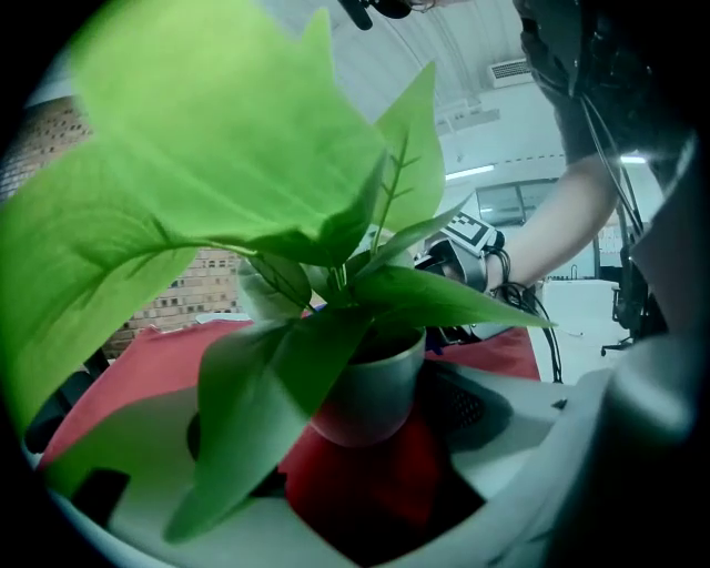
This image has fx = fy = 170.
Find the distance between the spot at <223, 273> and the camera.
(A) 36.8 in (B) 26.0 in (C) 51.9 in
C
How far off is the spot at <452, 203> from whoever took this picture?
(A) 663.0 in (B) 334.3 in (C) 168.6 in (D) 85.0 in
C
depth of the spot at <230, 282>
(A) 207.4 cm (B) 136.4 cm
B
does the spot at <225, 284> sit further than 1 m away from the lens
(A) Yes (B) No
A
